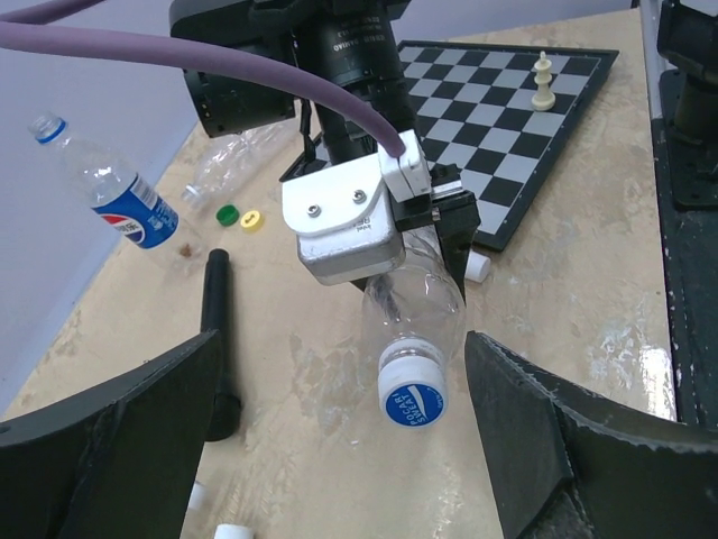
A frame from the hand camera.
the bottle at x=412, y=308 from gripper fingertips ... 8 cm
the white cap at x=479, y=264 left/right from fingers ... right 12 cm
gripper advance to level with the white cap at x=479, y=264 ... 20 cm
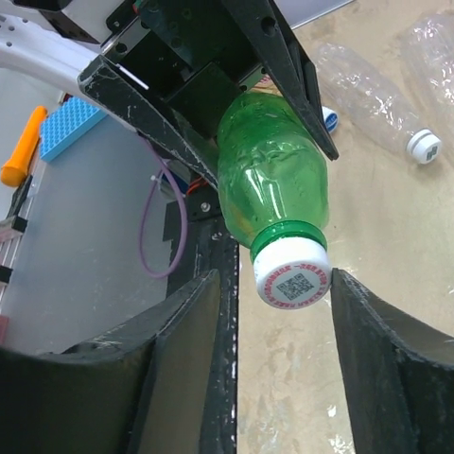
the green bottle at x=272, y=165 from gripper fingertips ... 5 cm
